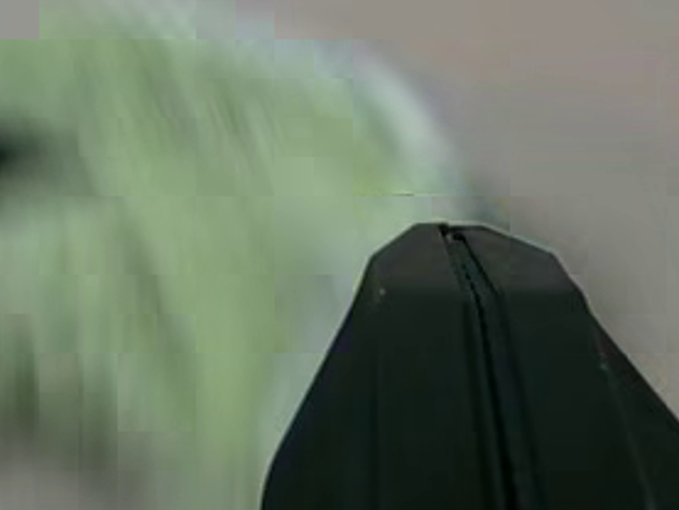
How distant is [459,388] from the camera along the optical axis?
6.8 centimetres

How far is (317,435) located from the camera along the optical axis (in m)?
0.069

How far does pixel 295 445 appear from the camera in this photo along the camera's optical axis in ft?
0.231

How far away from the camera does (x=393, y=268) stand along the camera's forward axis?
0.081 meters

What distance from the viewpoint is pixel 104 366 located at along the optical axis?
240mm

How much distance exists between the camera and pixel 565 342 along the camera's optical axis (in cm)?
7.2

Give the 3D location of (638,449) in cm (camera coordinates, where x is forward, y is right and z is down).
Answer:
(6.6, 2.0, 1.3)

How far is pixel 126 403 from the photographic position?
0.237 metres

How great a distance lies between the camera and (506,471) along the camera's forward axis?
64mm

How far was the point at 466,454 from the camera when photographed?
0.065 metres

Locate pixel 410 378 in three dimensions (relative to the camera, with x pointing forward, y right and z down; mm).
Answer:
(69, 5, 8)
